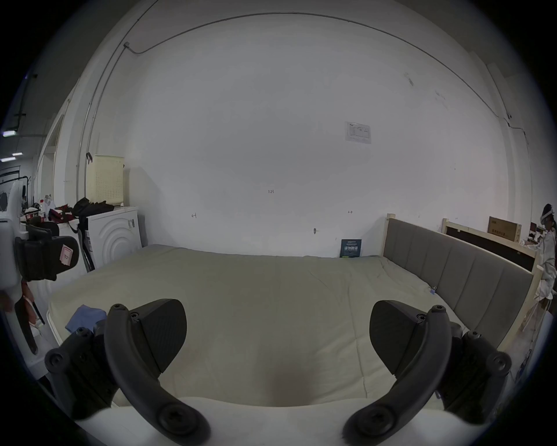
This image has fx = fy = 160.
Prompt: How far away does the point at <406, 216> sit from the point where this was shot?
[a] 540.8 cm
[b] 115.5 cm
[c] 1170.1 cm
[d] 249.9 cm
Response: [b]

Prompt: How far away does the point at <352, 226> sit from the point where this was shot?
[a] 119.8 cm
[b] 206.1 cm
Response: [a]

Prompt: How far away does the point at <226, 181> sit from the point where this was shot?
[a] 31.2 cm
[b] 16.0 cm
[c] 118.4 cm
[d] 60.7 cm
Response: [c]

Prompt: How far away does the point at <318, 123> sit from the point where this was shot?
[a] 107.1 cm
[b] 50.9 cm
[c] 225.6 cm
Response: [a]

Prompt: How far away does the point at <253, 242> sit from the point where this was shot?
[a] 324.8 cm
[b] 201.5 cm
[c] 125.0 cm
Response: [c]

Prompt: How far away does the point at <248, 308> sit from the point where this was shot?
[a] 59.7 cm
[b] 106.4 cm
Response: [a]

